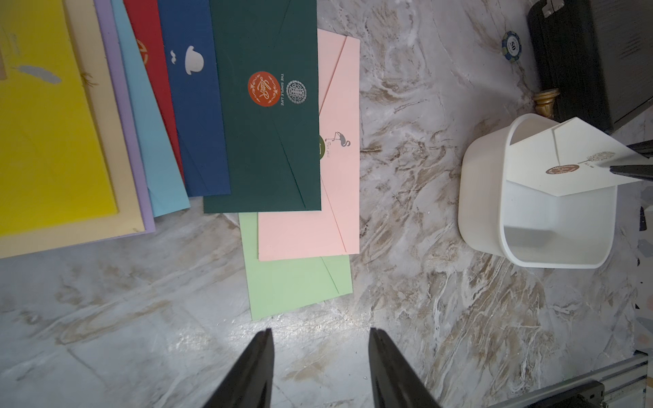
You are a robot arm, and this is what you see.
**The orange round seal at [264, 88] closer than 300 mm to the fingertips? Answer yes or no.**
Yes

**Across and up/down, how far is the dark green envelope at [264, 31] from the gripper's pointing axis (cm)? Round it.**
Left: 6 cm / up: 13 cm

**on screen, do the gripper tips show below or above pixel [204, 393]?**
Above

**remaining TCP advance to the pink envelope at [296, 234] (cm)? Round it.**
14 cm

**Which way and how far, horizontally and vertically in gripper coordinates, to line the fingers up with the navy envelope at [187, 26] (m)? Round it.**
Left: 0.12 m / up: 0.13 m

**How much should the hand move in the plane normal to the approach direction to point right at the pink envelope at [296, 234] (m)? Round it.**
Left: 0.03 m / down: 0.04 m

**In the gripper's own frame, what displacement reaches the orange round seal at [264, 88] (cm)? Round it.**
Left: 6 cm / up: 9 cm / forward: 18 cm

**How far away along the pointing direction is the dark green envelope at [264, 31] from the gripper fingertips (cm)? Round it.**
21 cm

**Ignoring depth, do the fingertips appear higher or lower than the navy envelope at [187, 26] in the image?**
Lower

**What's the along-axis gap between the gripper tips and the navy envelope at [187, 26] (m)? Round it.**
0.18 m

